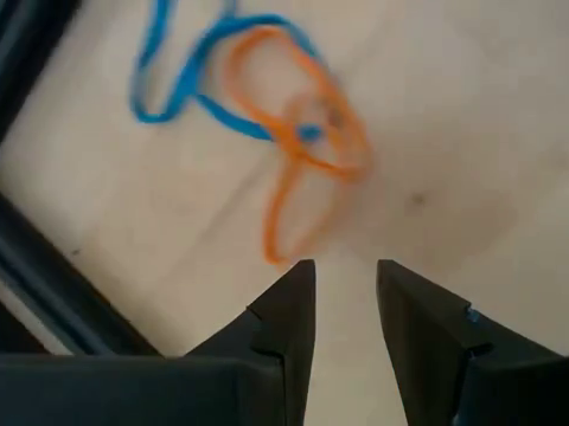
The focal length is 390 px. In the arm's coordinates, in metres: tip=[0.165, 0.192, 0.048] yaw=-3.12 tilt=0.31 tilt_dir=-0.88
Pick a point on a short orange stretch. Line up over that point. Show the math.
Short orange stretch: pixel (341, 128)
Spot straight below the gripper: (362, 248)
Error right in the image ~ -0.007 m
Error up in the image ~ 0.049 m
Image right, in the arm's axes = (cos(yaw), sin(yaw)) = (cos(-3.12), sin(-3.12)) = (-1.000, -0.022)
Image up, in the arm's axes = (-sin(yaw), cos(yaw)) = (0.022, -1.000)
Move = error right * image right + error up * image up = -0.007 * (-1.000, -0.022) + 0.049 * (0.022, -1.000) = (0.008, -0.049) m
New position = tip + move = (0.165, 0.192) + (0.008, -0.049) = (0.173, 0.143) m
Length of the move = sqrt(0.008**2 + (-0.049)**2) = 0.050 m
Already lined up (within 0.02 m)? 0.050 >= 0.02, so no
